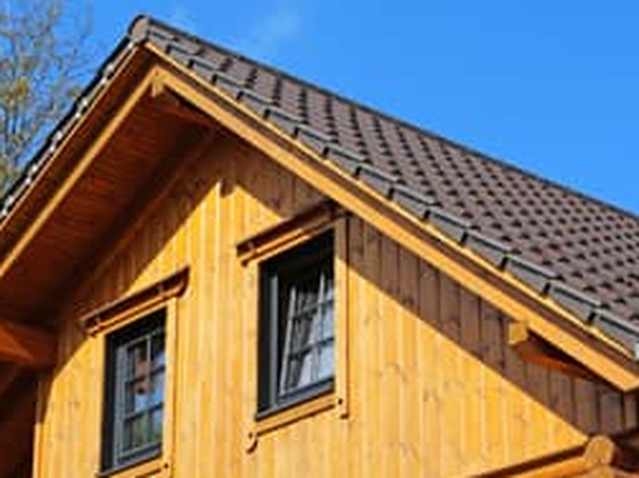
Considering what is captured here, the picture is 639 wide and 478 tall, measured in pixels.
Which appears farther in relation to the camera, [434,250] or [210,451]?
[210,451]

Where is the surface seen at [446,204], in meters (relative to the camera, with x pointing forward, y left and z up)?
(10.73, -0.75, 0.20)

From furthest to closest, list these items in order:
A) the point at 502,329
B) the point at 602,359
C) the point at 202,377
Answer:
the point at 202,377 → the point at 502,329 → the point at 602,359

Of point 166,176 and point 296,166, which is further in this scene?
point 166,176

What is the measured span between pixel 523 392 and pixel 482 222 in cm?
102

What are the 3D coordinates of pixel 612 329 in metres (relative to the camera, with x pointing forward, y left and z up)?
(8.84, -1.43, -0.44)

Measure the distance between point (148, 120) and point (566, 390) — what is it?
15.4 ft

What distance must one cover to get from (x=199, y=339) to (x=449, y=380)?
2.74 m

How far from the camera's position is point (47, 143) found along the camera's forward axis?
13.8m

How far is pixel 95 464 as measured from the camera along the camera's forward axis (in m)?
13.6

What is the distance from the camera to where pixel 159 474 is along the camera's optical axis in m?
13.0

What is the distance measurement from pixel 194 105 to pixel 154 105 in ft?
1.87

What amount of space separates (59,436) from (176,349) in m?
1.50

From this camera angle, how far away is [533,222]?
11.5 m

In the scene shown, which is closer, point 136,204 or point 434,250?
point 434,250

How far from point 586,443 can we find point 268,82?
15.4ft

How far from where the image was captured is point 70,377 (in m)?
14.3

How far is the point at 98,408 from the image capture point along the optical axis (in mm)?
13850

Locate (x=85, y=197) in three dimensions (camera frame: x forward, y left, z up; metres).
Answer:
(13.85, 1.80, 0.32)

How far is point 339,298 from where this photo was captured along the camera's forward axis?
39.4 feet

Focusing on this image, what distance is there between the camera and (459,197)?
1142 cm

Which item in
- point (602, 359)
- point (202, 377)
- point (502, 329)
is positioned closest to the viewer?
point (602, 359)

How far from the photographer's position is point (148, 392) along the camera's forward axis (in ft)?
44.7
